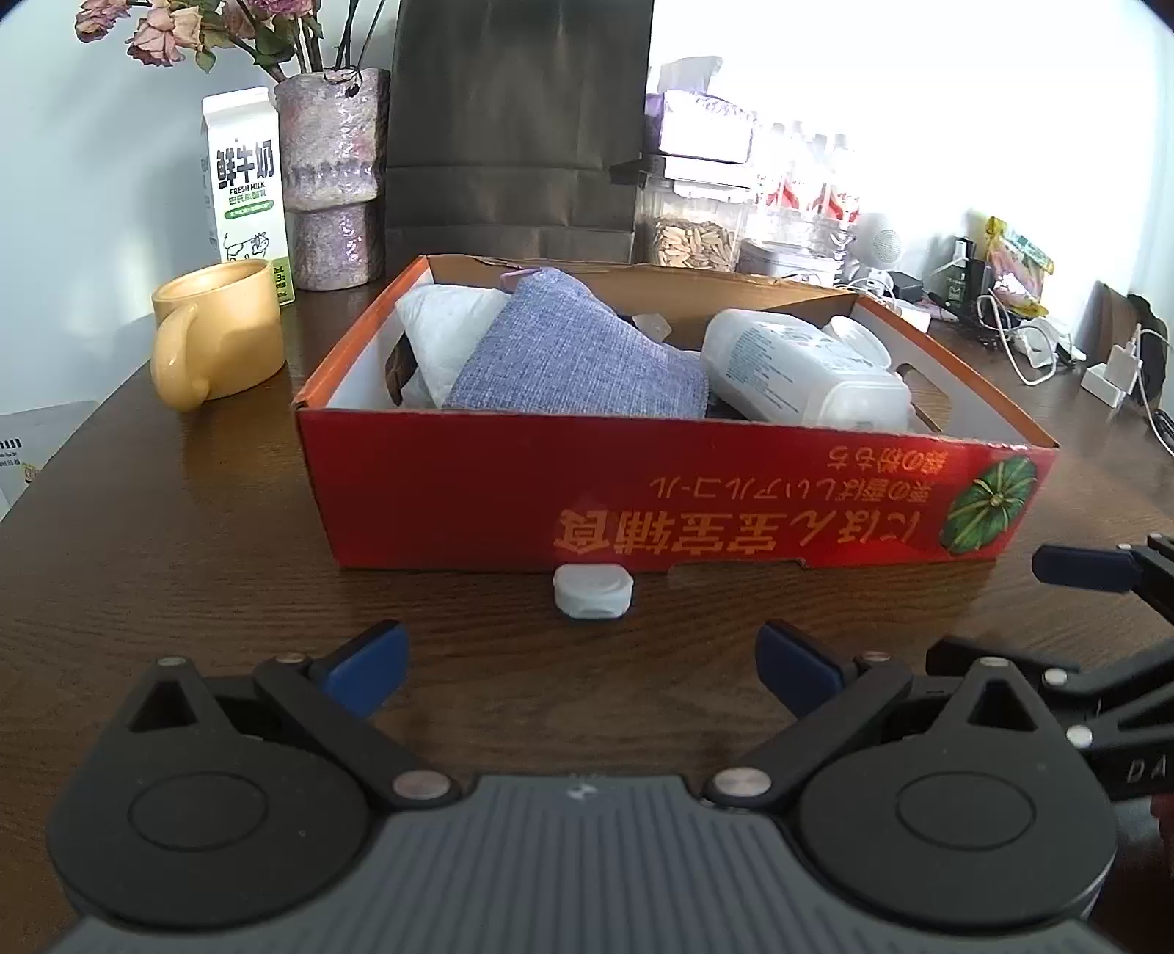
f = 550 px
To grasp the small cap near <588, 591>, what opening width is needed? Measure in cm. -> 2.6
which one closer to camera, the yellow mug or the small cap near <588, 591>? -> small cap
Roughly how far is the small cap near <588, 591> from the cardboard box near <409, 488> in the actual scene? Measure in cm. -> 6.9
